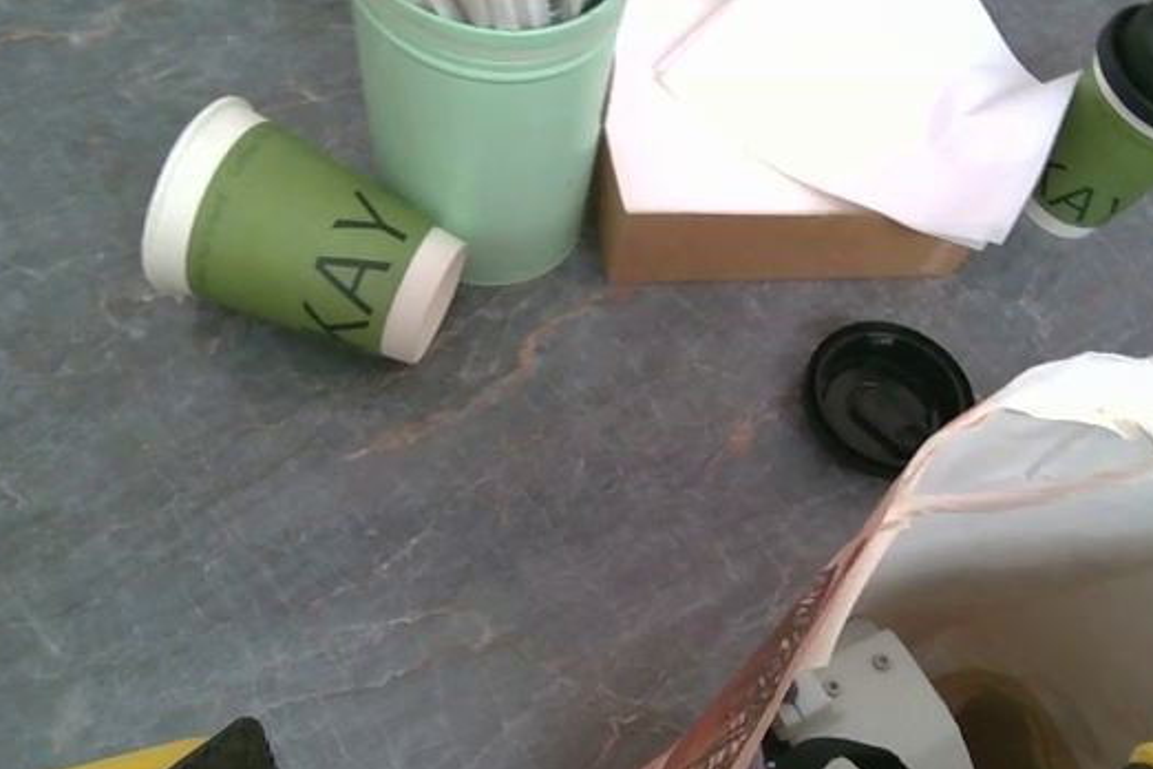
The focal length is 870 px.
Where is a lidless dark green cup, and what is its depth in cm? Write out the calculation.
Location: (268, 230)
Edges: (278, 321), (332, 160)
Apparent size = sqrt((332 - 278)^2 + (321 - 160)^2) = 170 px
Real size: about 7.2 cm
Distance = focal length * real size / apparent size = 870 * 7.2 / 170 = 36.8 cm
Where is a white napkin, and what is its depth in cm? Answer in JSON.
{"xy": [855, 69], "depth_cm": 49.7}
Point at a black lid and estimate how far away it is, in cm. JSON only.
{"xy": [880, 385], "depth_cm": 46.2}
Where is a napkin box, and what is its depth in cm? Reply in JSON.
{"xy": [650, 246], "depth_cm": 43.4}
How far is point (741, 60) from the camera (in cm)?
48.1
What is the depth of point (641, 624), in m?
0.390
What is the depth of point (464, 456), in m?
0.403
